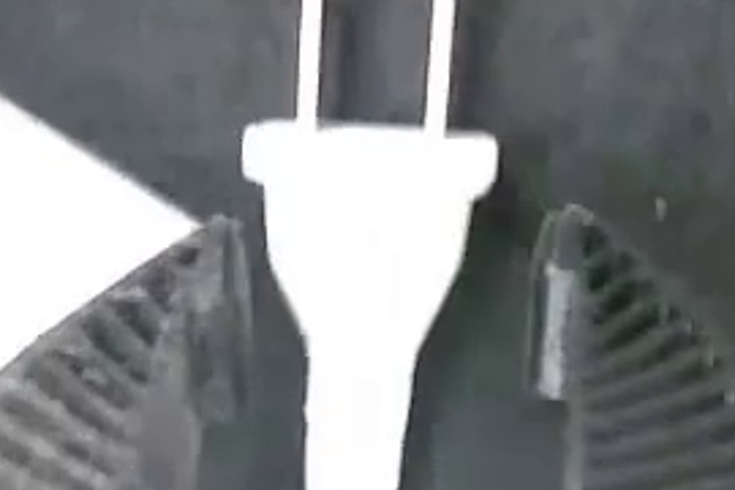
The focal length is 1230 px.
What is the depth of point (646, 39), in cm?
12.5
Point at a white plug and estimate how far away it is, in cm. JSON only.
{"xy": [363, 200], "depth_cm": 11.7}
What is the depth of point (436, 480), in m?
0.134
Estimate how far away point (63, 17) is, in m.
0.131
